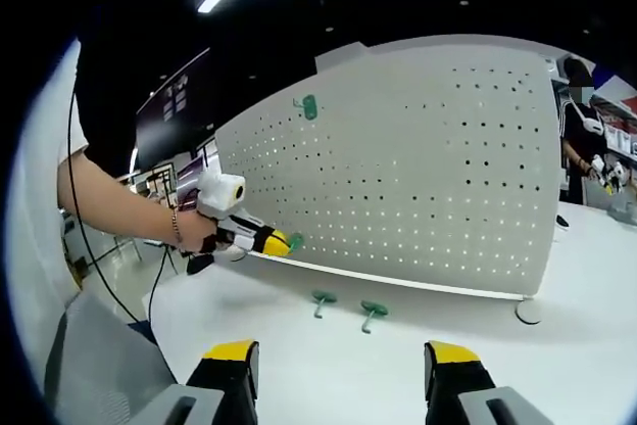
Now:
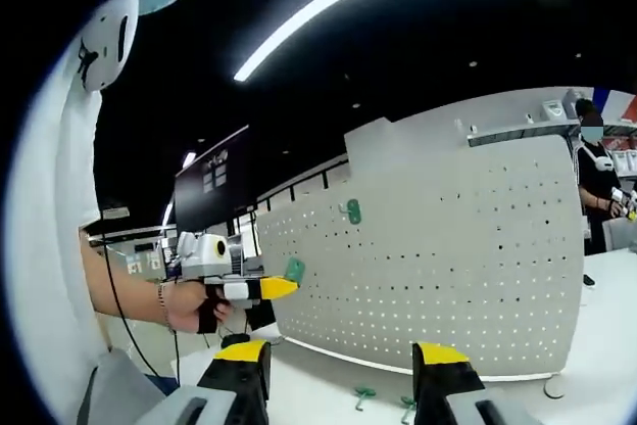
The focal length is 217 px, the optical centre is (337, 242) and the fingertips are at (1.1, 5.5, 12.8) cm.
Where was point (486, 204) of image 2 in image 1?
[453, 117]
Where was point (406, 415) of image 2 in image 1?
[367, 322]
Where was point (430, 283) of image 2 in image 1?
[390, 194]
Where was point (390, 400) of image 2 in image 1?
[350, 307]
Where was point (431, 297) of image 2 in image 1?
[391, 209]
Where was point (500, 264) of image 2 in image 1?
[467, 180]
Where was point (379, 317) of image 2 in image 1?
[338, 226]
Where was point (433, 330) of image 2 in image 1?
[394, 244]
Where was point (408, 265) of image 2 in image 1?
[368, 174]
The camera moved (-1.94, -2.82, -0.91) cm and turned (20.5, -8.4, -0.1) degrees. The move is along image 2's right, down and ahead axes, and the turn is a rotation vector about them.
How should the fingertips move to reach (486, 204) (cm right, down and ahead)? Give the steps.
In image 1: (453, 117)
Lens distortion: too large to triangulate
Depth by eye ≈ 24.0 cm
Right of the camera ≈ 20.2 cm
Down from the camera ≈ -5.2 cm
Offset = (right, down, depth) − fingertips = (20.2, -5.2, 24.0) − (1.1, 5.5, 12.8) = (19.1, -10.7, 11.2) cm
If I closed now, would that point be between the fingertips? no
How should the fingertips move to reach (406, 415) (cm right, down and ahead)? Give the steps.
In image 1: (367, 322)
Lens distortion: too large to triangulate
Depth by eye ≈ 23.5 cm
Right of the camera ≈ 10.3 cm
Down from the camera ≈ 25.8 cm
Offset = (right, down, depth) − fingertips = (10.3, 25.8, 23.5) − (1.1, 5.5, 12.8) = (9.2, 20.3, 10.7) cm
If I closed now, would that point be between the fingertips? no
